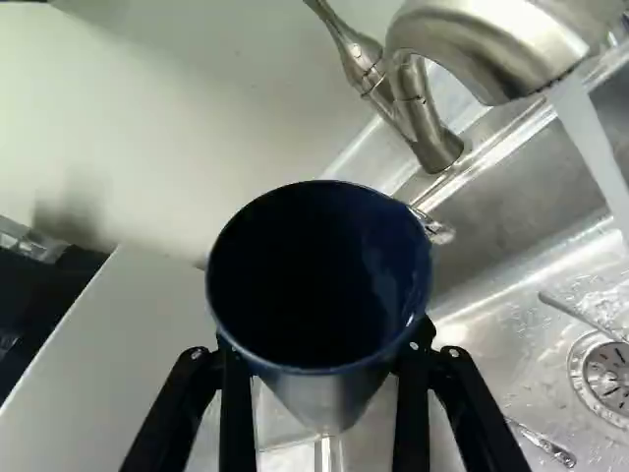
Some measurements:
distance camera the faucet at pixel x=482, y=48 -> It's 9 centimetres away.
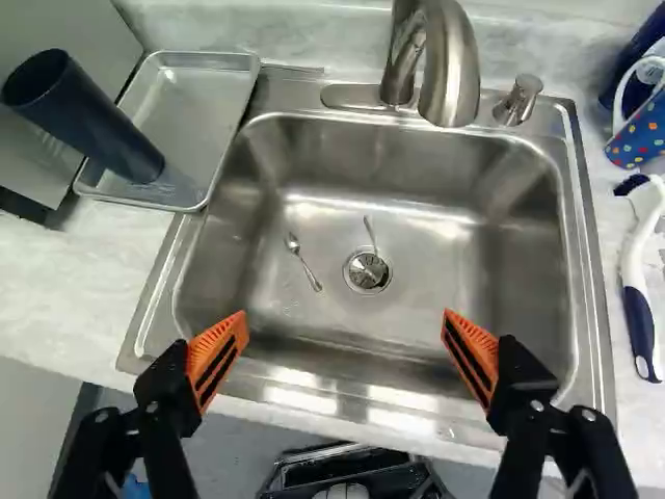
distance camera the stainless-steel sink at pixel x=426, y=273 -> It's 55 centimetres away.
